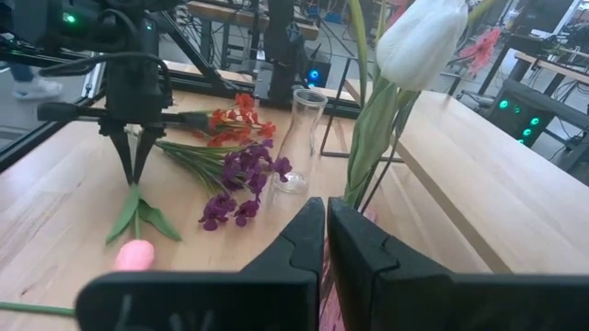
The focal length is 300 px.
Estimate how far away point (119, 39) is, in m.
0.32
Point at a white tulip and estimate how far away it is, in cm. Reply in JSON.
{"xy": [416, 46], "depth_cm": 13.2}
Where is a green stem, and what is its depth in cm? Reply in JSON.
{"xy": [68, 313], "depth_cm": 3.5}
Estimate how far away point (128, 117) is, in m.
0.34
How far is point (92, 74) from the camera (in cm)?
56.5
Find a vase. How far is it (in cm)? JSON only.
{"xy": [299, 150], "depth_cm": 43.5}
